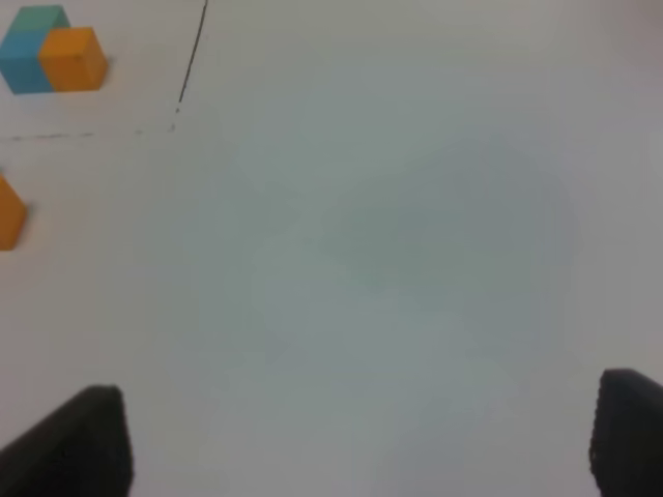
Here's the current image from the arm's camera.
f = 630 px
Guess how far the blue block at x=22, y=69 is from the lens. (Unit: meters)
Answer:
The camera is 0.545 m from the blue block at x=22, y=69.
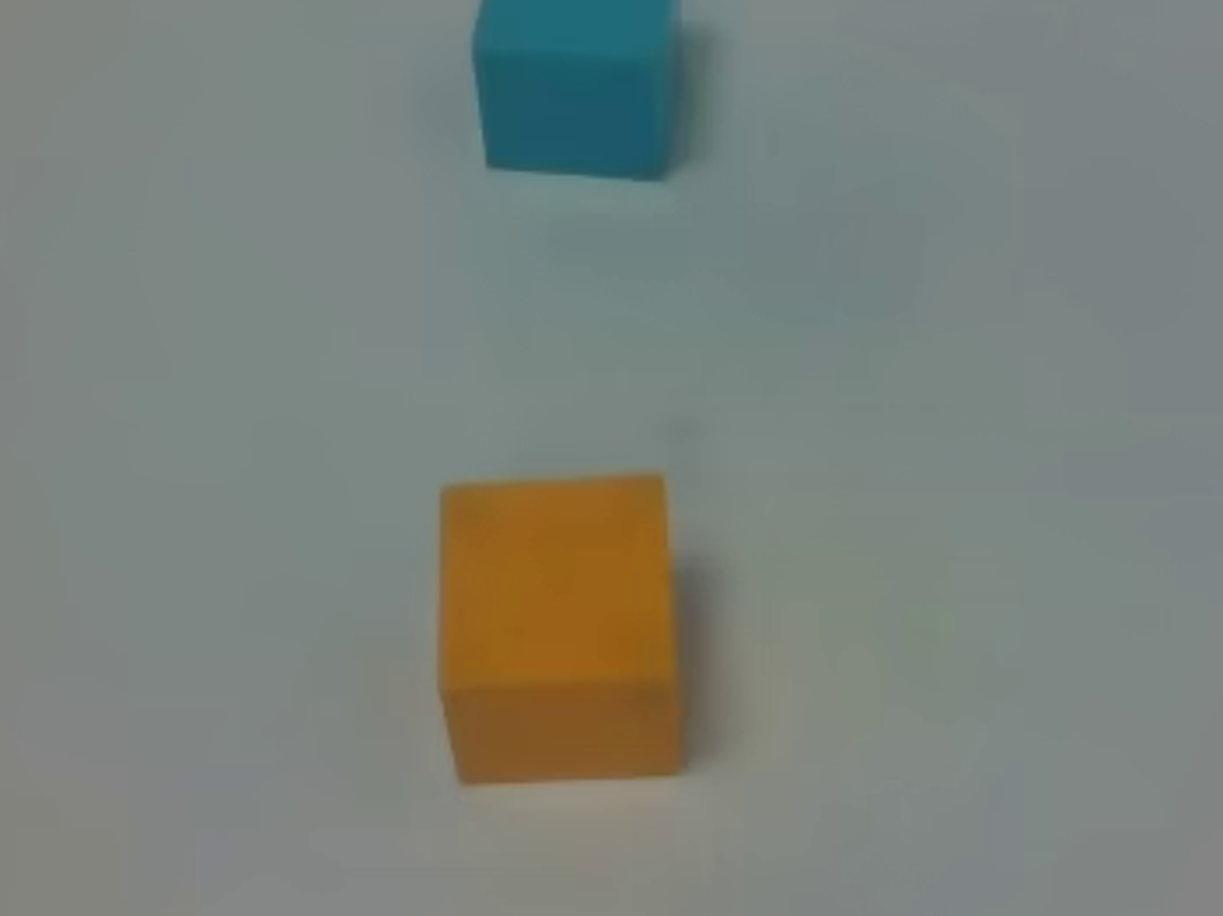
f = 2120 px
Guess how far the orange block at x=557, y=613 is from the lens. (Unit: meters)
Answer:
The camera is 0.364 m from the orange block at x=557, y=613.
